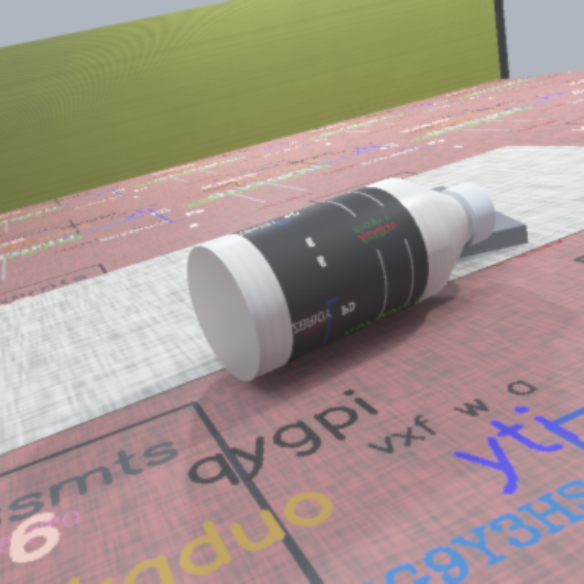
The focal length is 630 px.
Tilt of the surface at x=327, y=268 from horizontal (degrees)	67°
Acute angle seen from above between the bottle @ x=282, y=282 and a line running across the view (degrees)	33°
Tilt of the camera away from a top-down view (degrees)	71°
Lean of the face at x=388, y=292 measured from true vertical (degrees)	17°
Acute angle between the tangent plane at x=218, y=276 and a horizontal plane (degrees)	90°
